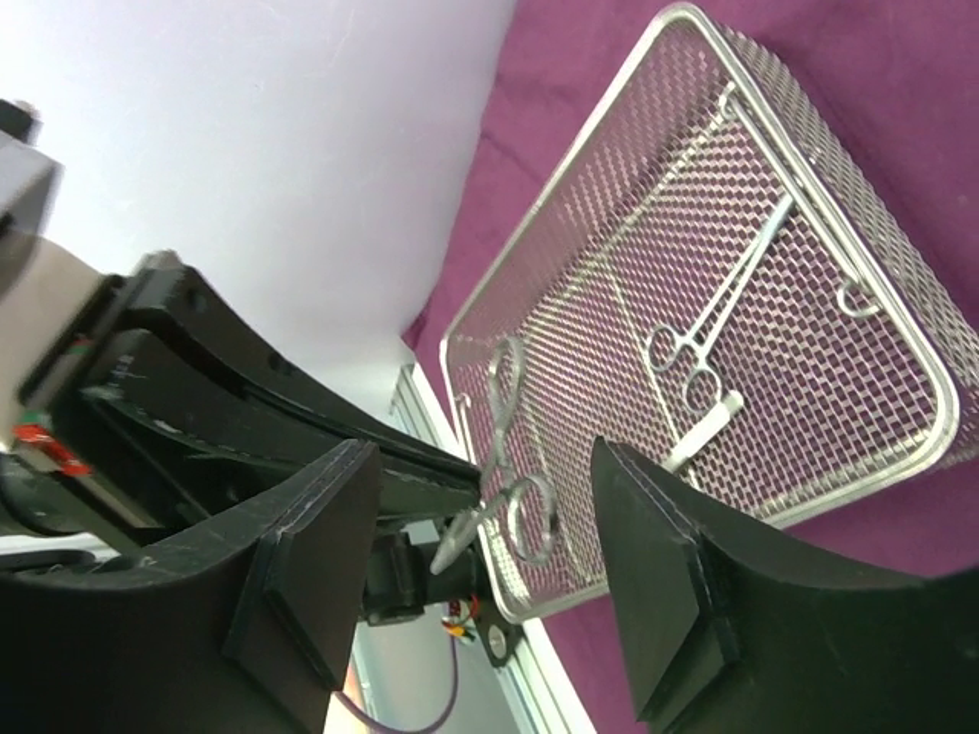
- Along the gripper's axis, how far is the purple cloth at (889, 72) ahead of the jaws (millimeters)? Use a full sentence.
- The remaining forward travel before the fingers are even with the purple cloth at (889, 72) is 194 millimeters.
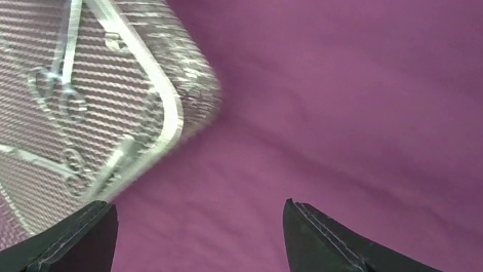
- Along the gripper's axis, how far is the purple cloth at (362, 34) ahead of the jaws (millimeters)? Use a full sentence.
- The remaining forward travel before the fingers are even with the purple cloth at (362, 34) is 106 millimeters.
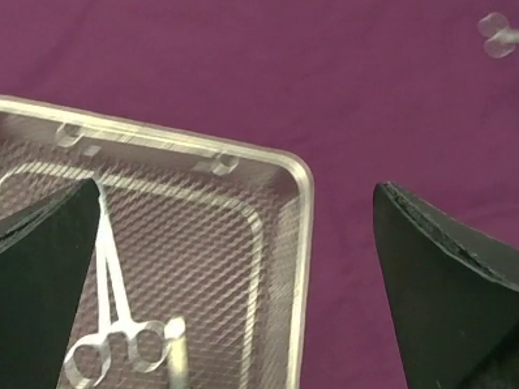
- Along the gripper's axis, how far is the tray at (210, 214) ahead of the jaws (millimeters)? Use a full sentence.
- The remaining forward travel before the fingers are even with the tray at (210, 214) is 130 millimeters.
